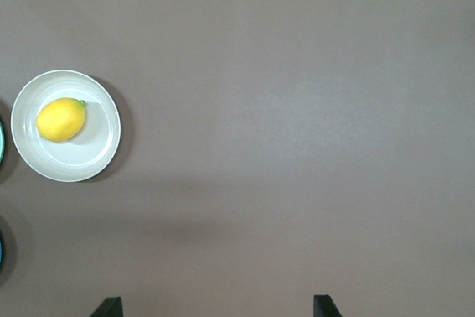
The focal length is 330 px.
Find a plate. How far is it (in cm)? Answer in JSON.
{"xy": [72, 160], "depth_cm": 59.4}
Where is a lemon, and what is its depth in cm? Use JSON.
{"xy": [60, 120], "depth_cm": 54.9}
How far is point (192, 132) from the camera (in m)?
0.591
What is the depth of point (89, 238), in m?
0.621
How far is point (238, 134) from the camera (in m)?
0.590
